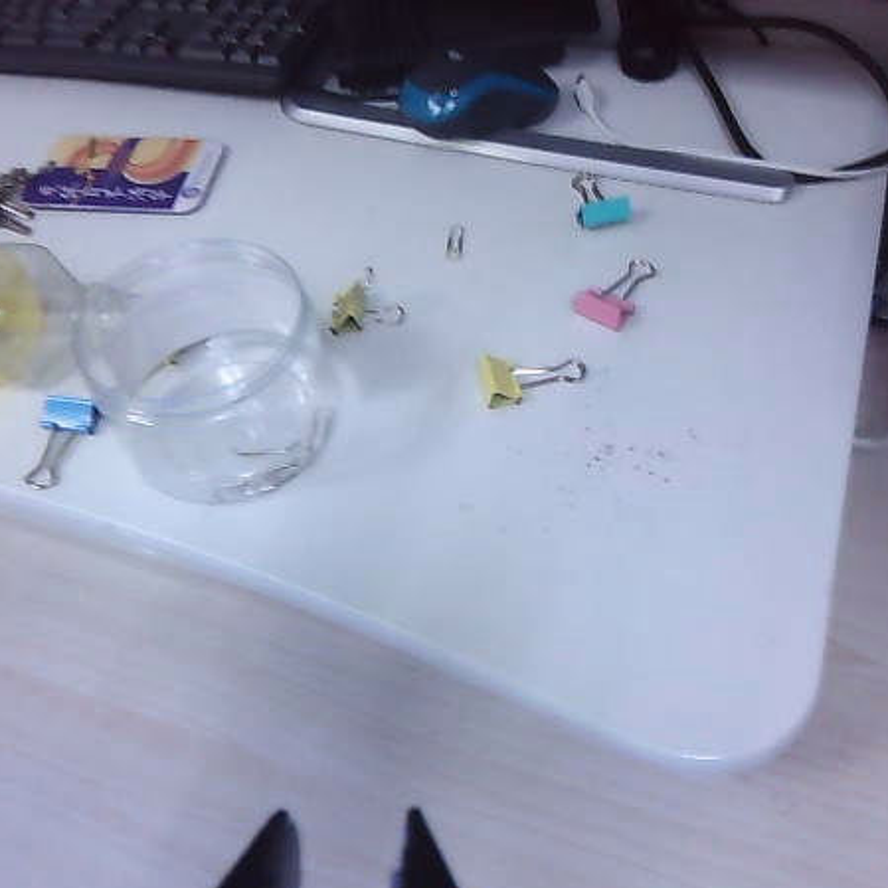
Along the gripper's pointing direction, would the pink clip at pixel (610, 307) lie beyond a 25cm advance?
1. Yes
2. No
1
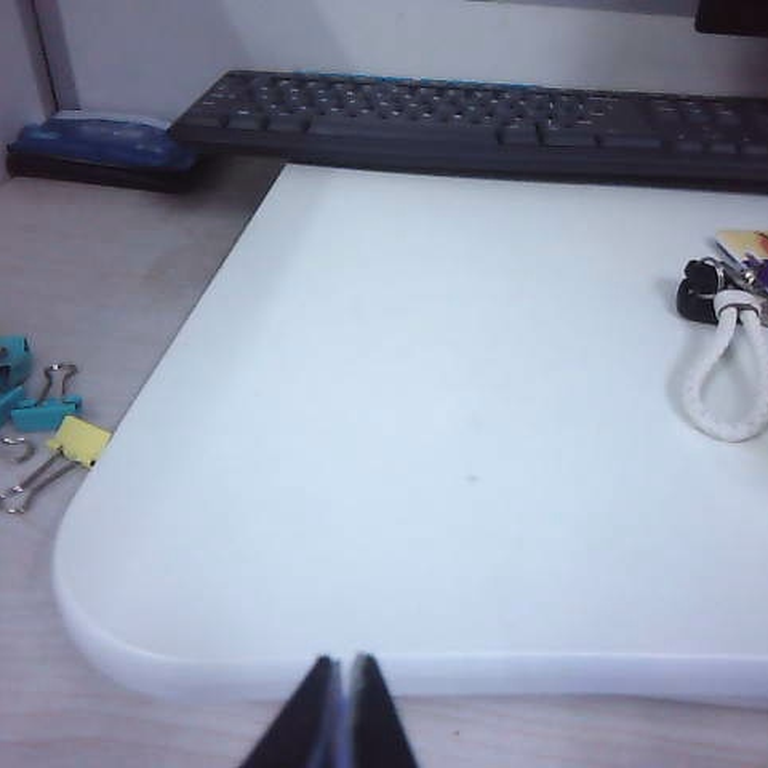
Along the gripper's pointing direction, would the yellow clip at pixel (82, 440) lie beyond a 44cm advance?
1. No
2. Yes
1
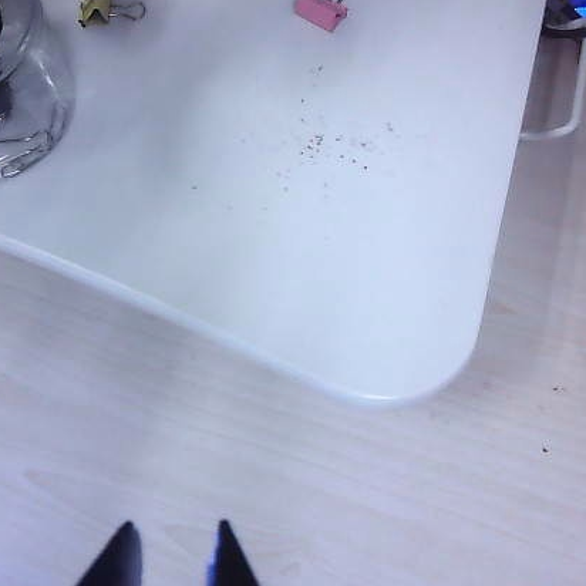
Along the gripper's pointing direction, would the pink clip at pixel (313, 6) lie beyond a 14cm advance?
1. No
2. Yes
2
